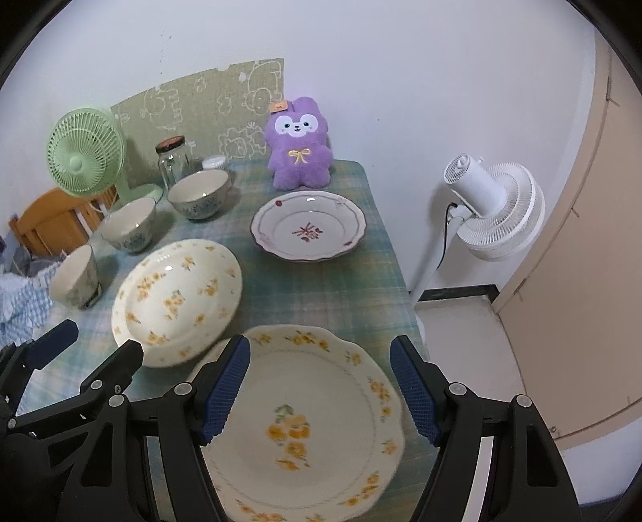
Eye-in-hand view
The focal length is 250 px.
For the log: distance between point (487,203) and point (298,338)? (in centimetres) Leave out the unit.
53.8
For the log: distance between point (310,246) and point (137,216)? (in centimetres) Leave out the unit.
36.1
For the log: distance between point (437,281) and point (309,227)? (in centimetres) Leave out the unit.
88.8
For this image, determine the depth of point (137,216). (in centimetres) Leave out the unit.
39.0
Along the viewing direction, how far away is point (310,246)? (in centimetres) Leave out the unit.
37.5
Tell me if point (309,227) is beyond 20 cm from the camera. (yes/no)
Yes
